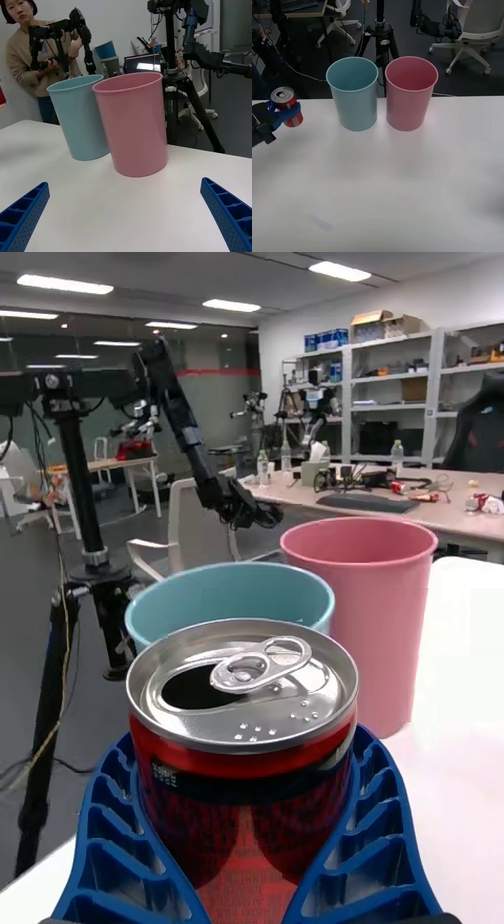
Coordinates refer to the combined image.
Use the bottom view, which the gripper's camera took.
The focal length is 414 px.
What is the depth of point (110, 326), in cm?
660.1
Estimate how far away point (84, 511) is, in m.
0.67
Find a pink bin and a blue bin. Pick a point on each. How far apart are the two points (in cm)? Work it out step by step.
Pink bin: at (362, 609), depth ≈ 39.3 cm
Blue bin: at (232, 605), depth ≈ 40.5 cm
Difference across the image ≈ 12.5 cm
Depth difference = 40.5 - 39.3 = 1.2 cm
Straight-line distance = sqrt(difference across the image^2 + depth difference^2) = sqrt(12.5^2 + 1.2^2) = 12.6 cm
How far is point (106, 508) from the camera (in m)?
5.86
